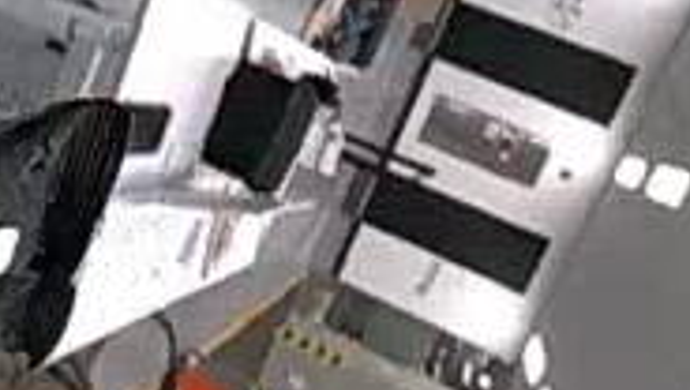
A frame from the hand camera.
What's the camera's distance to pixel column 354, row 320?
Answer:
9.40 m
What's the camera's distance to pixel column 395, row 219?
Answer:
9.34 m
What's the camera's distance to pixel column 148, row 50?
Answer:
1.10 m
What's the camera's distance to pixel column 324, row 121?
Answer:
1.67 m
What's the camera's distance to pixel column 219, row 39?
Answer:
1.36 m
What's the camera's distance to pixel column 474, row 133?
Answer:
9.25 m
